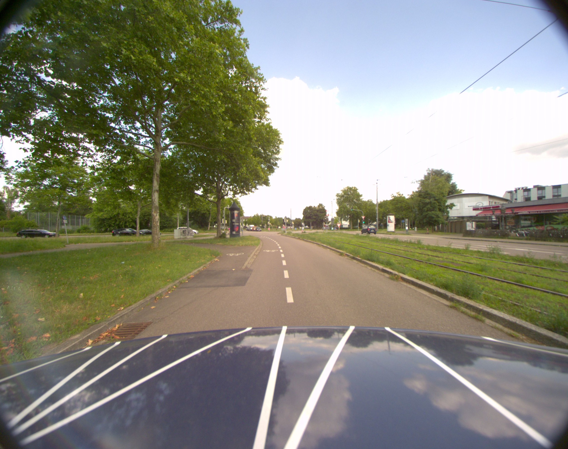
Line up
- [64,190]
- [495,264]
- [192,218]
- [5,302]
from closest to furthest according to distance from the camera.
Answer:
[5,302]
[495,264]
[64,190]
[192,218]

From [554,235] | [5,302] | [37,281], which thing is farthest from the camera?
[554,235]

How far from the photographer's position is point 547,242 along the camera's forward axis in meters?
18.1

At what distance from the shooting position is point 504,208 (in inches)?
993

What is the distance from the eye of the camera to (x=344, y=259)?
9197 millimetres

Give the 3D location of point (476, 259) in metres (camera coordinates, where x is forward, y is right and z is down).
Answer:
(9.25, 8.89, 1.53)

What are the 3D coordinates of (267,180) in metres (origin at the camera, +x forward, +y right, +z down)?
(19.97, -1.77, -4.62)

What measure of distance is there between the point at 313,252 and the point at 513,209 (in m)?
28.6

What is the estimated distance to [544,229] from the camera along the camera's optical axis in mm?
22047

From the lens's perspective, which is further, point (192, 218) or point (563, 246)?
point (192, 218)

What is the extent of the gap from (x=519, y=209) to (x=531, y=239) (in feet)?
19.9

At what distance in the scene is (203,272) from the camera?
733 centimetres

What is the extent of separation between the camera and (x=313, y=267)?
7.96m

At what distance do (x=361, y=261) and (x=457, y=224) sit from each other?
134ft

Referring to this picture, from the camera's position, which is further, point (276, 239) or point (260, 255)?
point (276, 239)

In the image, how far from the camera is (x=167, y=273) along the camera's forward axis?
6.44 meters

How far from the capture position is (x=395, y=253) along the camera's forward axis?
11.4 meters

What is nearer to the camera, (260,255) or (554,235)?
(260,255)

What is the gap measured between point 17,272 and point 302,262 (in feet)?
33.0

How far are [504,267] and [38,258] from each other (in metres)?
21.1

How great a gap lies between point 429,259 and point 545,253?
9.03 metres

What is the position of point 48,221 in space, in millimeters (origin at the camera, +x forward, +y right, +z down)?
(65566, -77705, -1865)

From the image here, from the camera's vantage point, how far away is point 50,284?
5.20m
